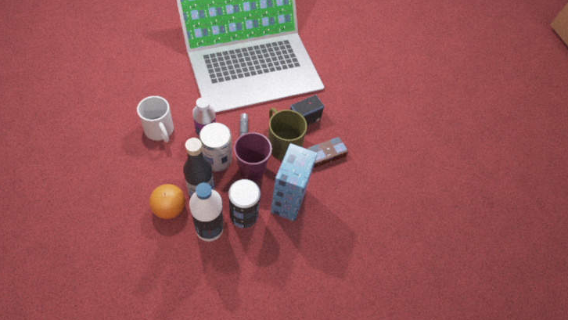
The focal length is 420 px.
How far are the spot at [226, 16] and the bottle at [206, 213] from each other in metres? Roughly is fine.
0.64 m
How far are the box at [309, 109] and the mug at [285, 130] from each other in metres? Roughly is fine.
0.08 m
How far are the spot at [207, 42] and the can at [217, 145] from each other in metres? Roughly is fine.
0.42 m
How far are the spot at [282, 39] and the spot at [317, 101] from each other in metres? Roughly is fine.
0.29 m
How far are the spot at [426, 34] and the spot at [313, 116] from each other in metres? Roughly is fine.
0.55 m
Tell me how far into the scene the can at [217, 145] sits, measured from the camera. Measure in metres. Roughly is fine.
0.95 m
